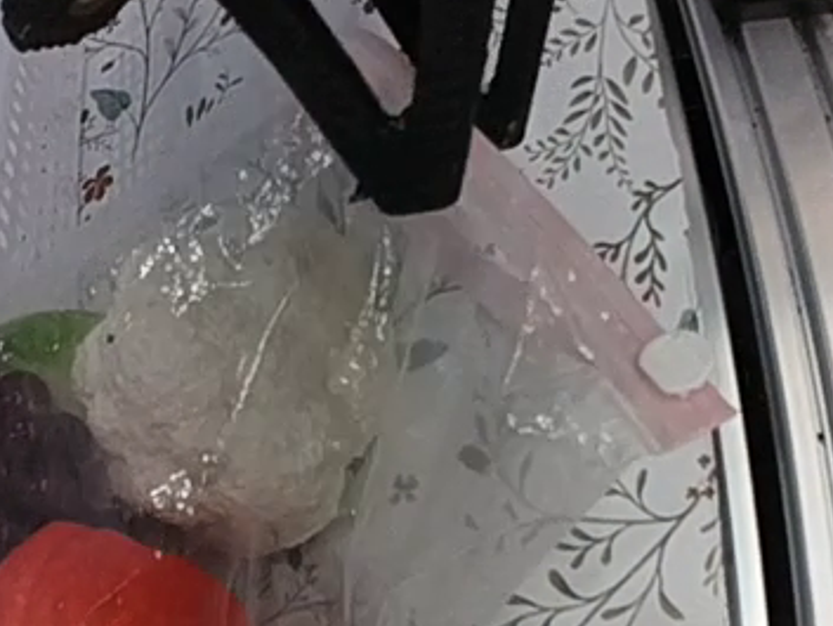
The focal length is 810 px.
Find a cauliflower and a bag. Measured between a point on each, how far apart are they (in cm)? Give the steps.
Cauliflower: at (234, 364), depth ≈ 21.7 cm
Bag: at (270, 440), depth ≈ 21.7 cm
Gap in the image plane ≈ 2.3 cm
Depth gap = 21.7 - 21.7 = 0.0 cm
Straight-line distance = √(gap in the image plane² + depth gap²) = √(2.3² + 0.0²) = 2.3 cm
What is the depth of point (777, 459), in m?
0.24
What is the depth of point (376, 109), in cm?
13.6
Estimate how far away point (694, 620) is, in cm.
22.6
